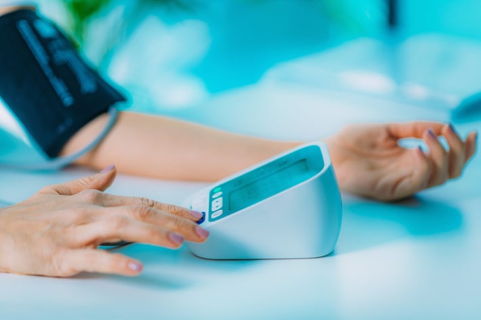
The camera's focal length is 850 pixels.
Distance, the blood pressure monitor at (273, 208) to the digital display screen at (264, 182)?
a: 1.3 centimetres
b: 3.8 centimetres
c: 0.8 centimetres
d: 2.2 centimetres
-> b
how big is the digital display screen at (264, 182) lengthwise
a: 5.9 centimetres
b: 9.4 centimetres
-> b
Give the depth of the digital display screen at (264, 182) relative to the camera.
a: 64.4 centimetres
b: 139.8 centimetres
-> a
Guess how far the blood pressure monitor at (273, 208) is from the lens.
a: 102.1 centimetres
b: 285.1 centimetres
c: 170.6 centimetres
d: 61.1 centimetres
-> d
